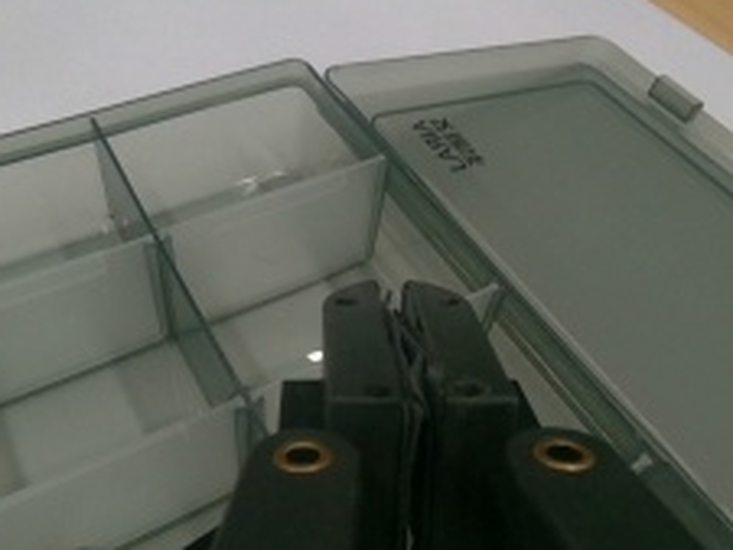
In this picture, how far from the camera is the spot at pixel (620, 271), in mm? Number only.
227

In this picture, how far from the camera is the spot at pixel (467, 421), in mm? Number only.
78

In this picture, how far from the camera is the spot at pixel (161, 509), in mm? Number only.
153

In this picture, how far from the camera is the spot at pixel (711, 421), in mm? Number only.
196

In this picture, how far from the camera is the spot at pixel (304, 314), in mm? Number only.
205

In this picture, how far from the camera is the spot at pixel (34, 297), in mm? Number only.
155

